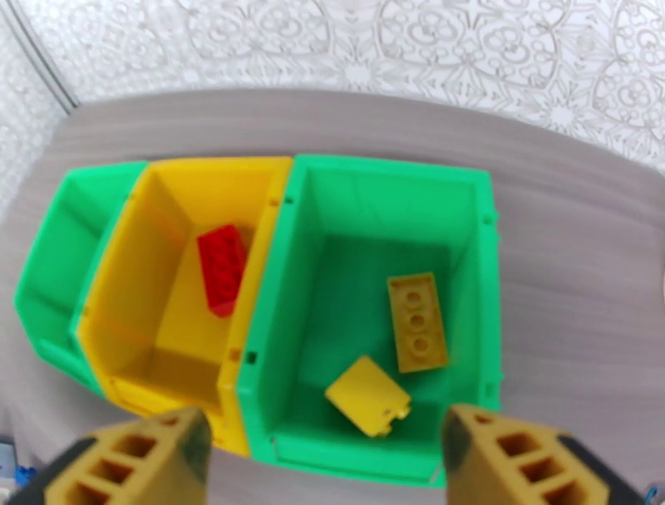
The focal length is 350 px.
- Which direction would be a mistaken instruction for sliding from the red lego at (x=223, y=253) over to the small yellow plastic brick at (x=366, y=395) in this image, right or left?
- Left.
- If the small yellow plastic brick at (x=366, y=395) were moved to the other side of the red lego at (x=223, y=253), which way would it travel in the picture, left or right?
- Left.
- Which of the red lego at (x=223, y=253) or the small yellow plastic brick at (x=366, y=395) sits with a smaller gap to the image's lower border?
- The small yellow plastic brick.
